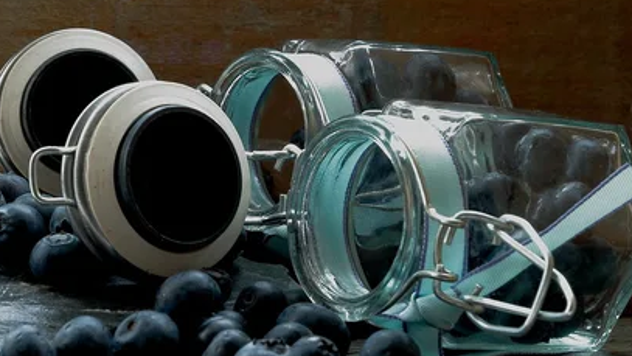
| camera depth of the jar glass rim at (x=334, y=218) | 44.6 centimeters |
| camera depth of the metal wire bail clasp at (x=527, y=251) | 40.5 centimeters |
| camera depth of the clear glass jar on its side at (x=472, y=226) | 42.0 centimeters |
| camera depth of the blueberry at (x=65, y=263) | 46.9 centimeters |
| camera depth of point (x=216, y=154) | 46.7 centimeters |
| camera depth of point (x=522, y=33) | 60.8 centimeters |
